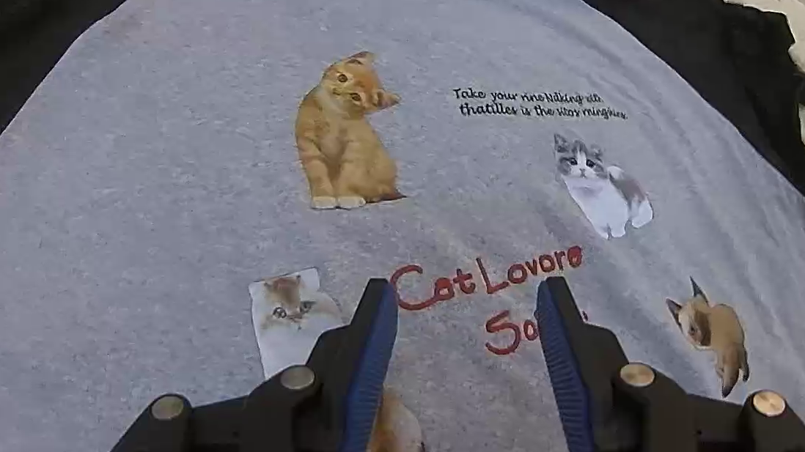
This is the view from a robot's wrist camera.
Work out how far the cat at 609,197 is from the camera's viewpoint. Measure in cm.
22.3 centimeters
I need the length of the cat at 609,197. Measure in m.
0.053 meters
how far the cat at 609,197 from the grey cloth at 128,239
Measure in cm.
21.3 centimeters
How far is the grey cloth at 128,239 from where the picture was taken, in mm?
125 millimeters
